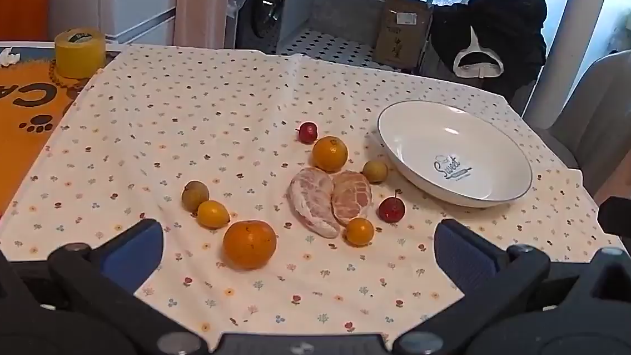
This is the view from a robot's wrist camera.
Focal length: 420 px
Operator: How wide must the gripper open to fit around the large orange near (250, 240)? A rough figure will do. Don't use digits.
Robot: four centimetres
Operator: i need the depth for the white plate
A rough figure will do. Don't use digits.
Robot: fifty-two centimetres
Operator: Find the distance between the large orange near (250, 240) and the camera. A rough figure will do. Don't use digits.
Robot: thirty-one centimetres
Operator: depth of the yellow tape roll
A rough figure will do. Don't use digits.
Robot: fifty-two centimetres
